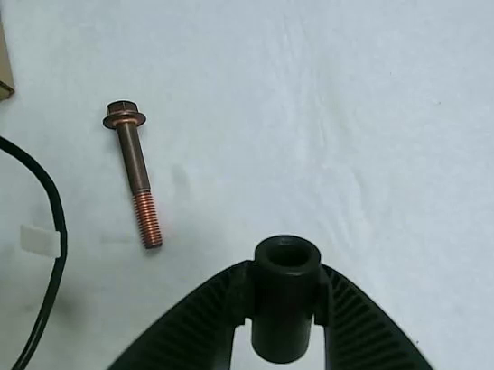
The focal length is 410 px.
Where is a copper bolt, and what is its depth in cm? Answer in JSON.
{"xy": [123, 117], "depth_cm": 19.5}
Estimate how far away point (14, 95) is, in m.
0.212
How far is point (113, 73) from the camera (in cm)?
21.1
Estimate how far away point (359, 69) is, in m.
0.205
